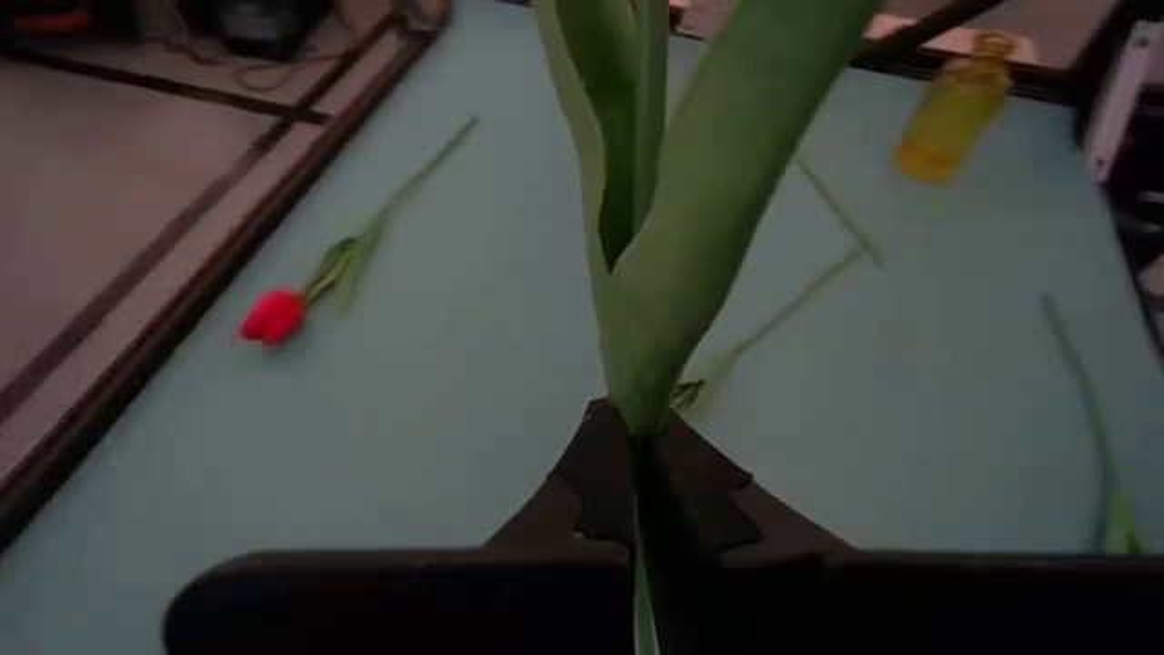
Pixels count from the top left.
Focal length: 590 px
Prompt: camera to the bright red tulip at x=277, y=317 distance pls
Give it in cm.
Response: 42.9

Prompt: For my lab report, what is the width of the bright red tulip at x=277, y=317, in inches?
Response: 1.8

